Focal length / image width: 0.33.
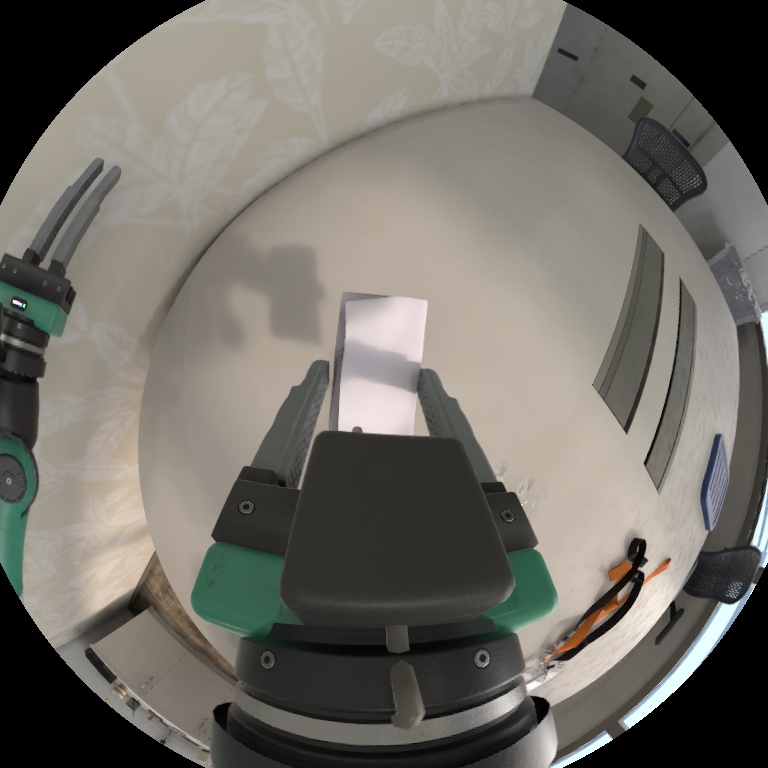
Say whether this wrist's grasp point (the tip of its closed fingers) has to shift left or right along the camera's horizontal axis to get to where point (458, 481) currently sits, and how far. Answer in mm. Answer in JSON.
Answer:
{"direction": "right", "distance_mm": 19}

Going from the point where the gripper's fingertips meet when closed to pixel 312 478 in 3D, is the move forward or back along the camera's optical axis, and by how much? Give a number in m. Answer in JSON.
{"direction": "back", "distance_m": 0.130}

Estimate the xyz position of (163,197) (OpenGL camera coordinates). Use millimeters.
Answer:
(-307, 260, -189)

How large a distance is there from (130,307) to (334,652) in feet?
1.649

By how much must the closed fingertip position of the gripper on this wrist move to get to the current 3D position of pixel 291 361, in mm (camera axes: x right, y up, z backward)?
(-100, 20, -113)

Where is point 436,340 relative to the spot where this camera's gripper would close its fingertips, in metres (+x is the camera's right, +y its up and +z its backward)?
(0.066, 0.044, -0.116)

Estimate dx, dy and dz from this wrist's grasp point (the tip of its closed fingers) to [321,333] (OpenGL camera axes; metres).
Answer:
(-0.066, 0.053, -0.117)

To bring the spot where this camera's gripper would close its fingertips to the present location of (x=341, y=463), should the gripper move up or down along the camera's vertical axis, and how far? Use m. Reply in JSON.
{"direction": "down", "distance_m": 0.019}

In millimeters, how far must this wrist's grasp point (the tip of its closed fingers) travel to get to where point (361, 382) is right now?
15

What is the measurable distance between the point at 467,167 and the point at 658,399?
0.558 m

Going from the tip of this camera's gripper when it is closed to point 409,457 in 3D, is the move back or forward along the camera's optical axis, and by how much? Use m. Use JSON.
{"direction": "back", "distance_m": 0.123}

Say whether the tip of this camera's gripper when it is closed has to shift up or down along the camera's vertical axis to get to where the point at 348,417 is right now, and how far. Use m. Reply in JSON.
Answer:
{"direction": "down", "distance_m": 0.027}

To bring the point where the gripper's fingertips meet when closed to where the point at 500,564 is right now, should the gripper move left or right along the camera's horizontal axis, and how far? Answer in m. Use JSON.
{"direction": "right", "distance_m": 0.022}

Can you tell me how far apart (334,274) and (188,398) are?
0.258m

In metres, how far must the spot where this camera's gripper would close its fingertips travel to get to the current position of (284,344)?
0.166

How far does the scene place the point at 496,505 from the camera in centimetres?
6.0

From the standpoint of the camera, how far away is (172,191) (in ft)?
0.637

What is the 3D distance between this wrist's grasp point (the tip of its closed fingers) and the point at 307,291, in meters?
0.189

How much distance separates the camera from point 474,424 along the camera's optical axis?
0.271 metres

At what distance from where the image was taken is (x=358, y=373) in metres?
0.153
